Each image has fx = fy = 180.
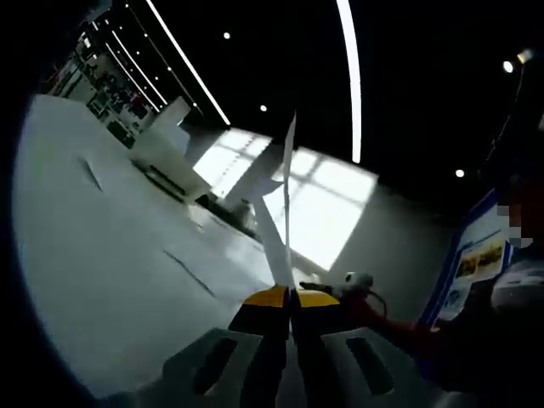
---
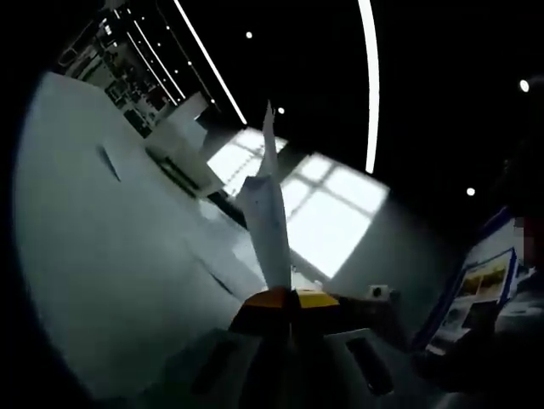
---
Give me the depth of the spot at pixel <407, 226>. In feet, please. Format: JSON {"result_ft": 7.5}
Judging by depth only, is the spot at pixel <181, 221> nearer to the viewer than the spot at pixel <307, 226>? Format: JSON {"result": true}
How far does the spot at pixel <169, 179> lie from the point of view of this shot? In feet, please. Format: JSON {"result_ft": 1.8}
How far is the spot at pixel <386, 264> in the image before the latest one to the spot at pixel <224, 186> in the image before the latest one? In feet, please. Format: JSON {"result_ft": 10.8}
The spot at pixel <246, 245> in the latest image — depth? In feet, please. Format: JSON {"result_ft": 2.6}
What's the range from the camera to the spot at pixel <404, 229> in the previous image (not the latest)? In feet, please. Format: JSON {"result_ft": 7.3}
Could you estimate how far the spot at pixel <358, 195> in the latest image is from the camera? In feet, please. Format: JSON {"result_ft": 9.2}
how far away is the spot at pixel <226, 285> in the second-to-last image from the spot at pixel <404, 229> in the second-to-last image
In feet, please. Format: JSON {"result_ft": 8.9}
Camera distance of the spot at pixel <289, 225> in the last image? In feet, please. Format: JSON {"result_ft": 9.4}
